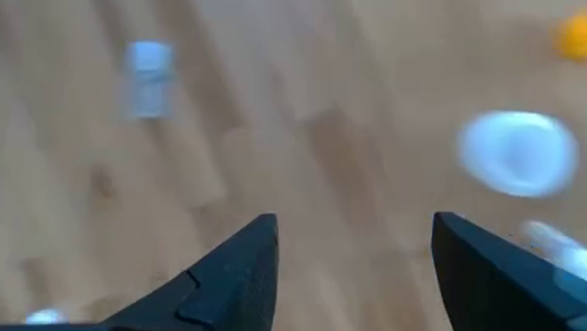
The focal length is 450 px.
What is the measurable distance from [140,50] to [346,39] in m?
0.182

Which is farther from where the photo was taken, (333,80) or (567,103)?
(333,80)

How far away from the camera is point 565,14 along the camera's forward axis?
206 millimetres

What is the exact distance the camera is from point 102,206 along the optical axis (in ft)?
1.389

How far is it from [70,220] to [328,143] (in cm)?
25.5

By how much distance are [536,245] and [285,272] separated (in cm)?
23.9

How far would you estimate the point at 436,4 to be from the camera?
21.7 centimetres

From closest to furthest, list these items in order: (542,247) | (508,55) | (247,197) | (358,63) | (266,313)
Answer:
(266,313), (542,247), (508,55), (358,63), (247,197)

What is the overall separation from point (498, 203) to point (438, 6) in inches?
4.12

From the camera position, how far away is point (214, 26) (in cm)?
39.0

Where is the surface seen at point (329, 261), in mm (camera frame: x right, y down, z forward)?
(32, 84, 390)

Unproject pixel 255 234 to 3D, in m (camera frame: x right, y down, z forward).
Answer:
(-0.008, 0.014, 0.092)

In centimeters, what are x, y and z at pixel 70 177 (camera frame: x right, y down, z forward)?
(-20.8, 1.1, 42.7)

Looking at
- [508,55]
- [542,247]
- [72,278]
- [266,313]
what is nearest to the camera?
[266,313]

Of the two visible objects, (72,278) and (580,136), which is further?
(72,278)

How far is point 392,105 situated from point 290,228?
0.196m

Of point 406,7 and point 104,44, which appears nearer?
point 406,7

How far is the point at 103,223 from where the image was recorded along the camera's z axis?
42.5 centimetres

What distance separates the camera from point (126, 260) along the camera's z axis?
1.390 ft

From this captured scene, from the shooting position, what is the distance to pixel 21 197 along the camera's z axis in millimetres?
438

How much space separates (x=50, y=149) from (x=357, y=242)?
29.9 cm

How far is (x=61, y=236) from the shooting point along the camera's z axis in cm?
43.4

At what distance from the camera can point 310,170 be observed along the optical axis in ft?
1.265
